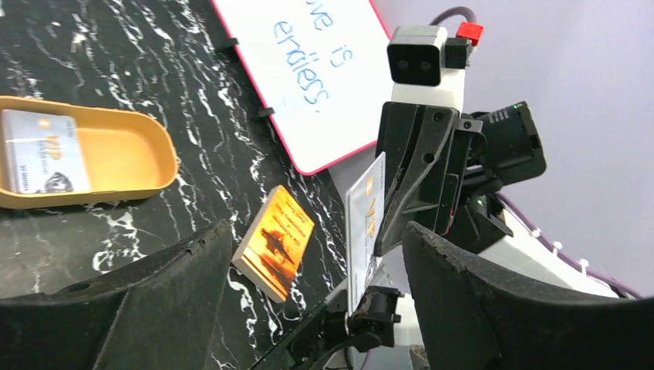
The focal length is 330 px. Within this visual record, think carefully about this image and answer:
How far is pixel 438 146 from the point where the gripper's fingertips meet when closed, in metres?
0.139

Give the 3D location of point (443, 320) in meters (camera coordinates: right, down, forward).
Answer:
(0.037, 0.040, 0.101)

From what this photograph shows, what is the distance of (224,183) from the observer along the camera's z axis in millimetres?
532

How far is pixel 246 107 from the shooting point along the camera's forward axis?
64.8cm

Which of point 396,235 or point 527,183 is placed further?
point 527,183

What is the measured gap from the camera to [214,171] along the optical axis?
0.525 m

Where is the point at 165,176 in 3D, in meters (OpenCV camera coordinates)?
(-0.200, -0.014, 0.428)

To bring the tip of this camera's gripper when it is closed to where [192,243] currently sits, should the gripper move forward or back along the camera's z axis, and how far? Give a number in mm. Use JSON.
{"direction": "back", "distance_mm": 35}

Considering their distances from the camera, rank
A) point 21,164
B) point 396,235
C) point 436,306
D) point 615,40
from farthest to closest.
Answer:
point 615,40 → point 21,164 → point 396,235 → point 436,306

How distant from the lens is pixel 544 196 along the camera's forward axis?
24.61 inches

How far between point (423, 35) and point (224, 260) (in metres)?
0.217

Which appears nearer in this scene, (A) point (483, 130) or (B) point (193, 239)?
(B) point (193, 239)

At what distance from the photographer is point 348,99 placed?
669mm

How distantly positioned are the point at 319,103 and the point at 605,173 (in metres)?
0.526

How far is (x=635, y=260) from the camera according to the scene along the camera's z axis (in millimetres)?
582

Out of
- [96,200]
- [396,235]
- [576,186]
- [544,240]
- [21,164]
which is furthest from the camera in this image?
[576,186]

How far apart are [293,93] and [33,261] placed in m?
0.484

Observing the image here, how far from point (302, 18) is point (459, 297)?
27.38 inches

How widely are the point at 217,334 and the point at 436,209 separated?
0.328 metres

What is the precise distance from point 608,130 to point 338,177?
0.516 meters

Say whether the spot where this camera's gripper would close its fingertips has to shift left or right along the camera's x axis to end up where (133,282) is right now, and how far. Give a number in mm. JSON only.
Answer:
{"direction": "left", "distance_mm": 43}

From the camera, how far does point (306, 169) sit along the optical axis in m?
0.656

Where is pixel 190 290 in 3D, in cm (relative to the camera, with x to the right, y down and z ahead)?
(-4.1, 3.2, 10.4)

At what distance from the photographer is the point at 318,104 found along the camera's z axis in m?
0.663

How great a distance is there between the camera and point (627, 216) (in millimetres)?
572

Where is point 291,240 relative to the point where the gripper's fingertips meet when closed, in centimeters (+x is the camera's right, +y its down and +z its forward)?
(-4.8, 7.2, 42.8)

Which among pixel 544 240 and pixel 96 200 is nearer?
pixel 96 200
